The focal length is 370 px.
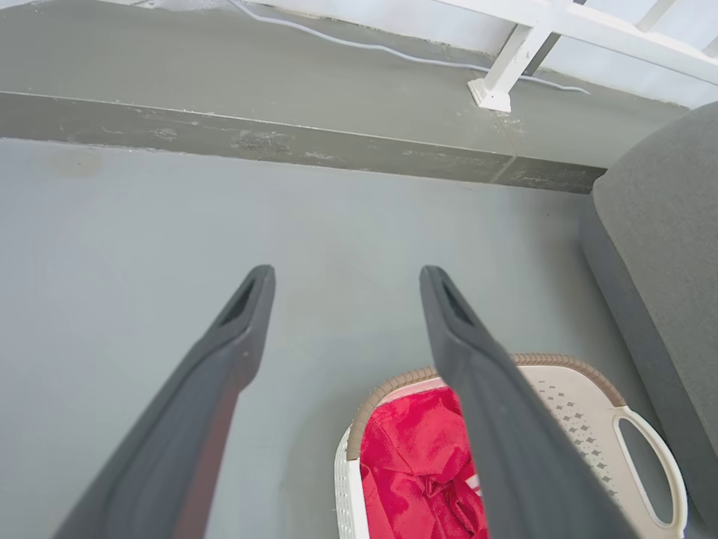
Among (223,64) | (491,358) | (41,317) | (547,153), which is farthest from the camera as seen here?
(547,153)

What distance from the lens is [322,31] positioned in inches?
25.84

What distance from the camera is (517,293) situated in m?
0.589

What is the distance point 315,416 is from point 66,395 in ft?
0.844

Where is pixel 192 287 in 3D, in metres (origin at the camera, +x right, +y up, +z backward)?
(-0.203, -0.021, -0.435)

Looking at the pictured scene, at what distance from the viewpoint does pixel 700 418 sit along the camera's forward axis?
0.437 meters

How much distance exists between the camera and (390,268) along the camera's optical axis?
0.538m

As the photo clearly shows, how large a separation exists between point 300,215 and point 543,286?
1.339 feet

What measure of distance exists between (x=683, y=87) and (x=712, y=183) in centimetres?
83.5

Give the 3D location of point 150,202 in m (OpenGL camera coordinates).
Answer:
(-0.280, 0.090, -0.469)

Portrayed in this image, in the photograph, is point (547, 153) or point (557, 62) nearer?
point (547, 153)

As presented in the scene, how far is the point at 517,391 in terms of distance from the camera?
0.070 m

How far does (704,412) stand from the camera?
0.433 m

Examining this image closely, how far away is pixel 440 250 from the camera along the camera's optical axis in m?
0.584

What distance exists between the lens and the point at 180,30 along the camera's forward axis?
1.777 feet

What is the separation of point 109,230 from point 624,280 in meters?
0.704

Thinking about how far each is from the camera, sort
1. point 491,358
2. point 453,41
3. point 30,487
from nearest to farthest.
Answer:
point 491,358 < point 30,487 < point 453,41

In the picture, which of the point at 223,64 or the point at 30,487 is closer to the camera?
the point at 30,487

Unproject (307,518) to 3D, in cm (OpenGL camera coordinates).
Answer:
(-5.1, -24.9, -36.4)

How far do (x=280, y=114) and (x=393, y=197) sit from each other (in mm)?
221

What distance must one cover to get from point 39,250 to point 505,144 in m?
0.711

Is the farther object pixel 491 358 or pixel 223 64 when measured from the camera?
pixel 223 64

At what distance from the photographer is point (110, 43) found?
0.482m
